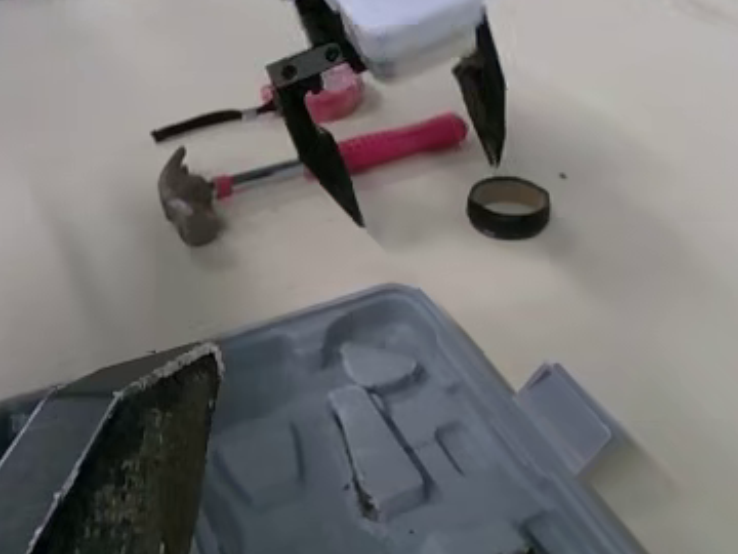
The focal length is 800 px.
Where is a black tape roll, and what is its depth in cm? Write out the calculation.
Location: (507, 206)
Opposite edges: (468, 208), (550, 208)
Span in the image = 550 - 468 = 82 px
Real span ≈ 3.9 cm
Distance = focal length × real span / span in the image = 800 × 3.9 / 82 = 38.0 cm
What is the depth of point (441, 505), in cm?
26.0
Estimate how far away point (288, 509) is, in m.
0.262
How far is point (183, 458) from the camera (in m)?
0.087
